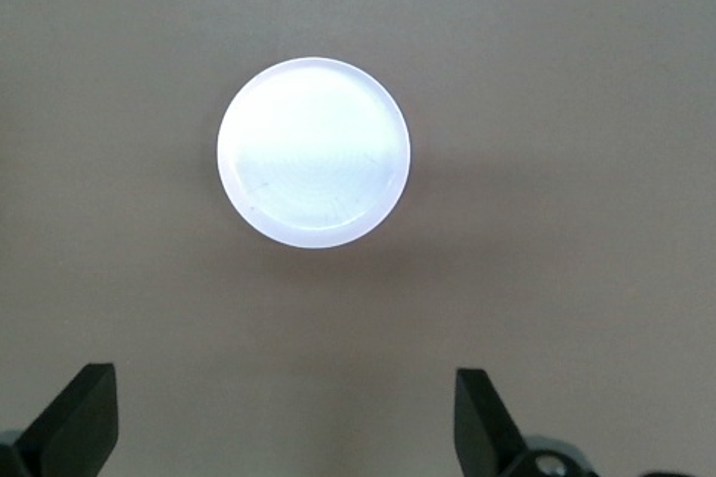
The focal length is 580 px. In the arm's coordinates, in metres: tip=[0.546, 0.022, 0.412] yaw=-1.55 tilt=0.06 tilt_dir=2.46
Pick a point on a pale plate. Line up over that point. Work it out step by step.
Pale plate: pixel (313, 154)
Going straight down, the gripper lands at: (328, 167)
Gap right in the image ≈ -0.015 m
Gap up in the image ≈ 0.012 m
Image right, in the arm's axes = (cos(yaw), sin(yaw)) = (cos(-1.55), sin(-1.55)) = (0.021, -1.000)
Image up, in the arm's axes = (-sin(yaw), cos(yaw)) = (1.000, 0.021)
Move = gap right × image right + gap up × image up = -0.015 × (0.021, -1.000) + 0.012 × (1.000, 0.021) = (0.012, 0.015) m
Goal = tip + move = (0.546, 0.022) + (0.012, 0.015) = (0.558, 0.037) m
Length of the move = √(0.012² + 0.015²) = 0.019 m
Lined up before moving (within 0.02 m)? 0.019 < 0.02, so yes
